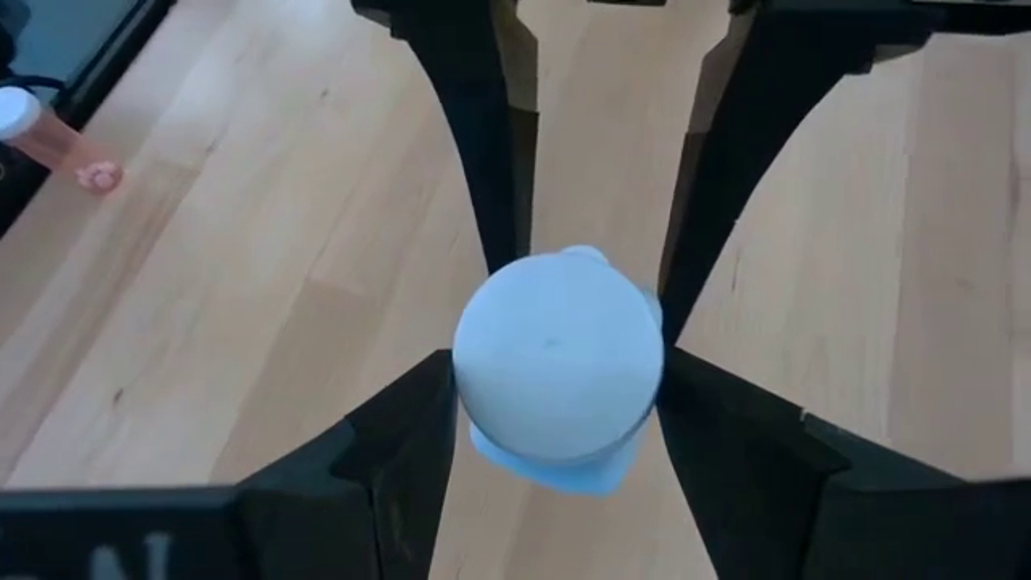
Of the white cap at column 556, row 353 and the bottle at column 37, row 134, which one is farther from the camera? bottle
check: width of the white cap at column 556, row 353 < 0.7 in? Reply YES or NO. NO
